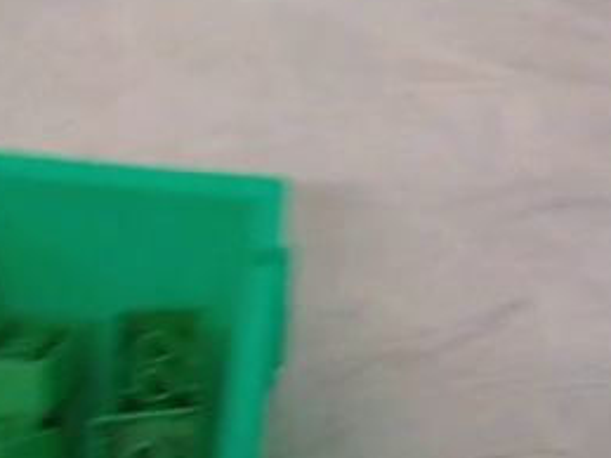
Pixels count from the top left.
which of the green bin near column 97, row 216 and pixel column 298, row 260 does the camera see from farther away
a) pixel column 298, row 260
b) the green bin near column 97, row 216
a)
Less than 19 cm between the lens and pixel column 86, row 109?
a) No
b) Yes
a)
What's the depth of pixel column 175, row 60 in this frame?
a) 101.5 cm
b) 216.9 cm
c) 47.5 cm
c)
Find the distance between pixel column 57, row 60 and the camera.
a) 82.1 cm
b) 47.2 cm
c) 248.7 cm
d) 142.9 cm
b)
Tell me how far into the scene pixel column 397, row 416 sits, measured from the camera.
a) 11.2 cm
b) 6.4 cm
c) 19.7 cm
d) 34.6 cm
d)
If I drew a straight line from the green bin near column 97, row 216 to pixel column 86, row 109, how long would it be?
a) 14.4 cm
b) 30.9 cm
a)
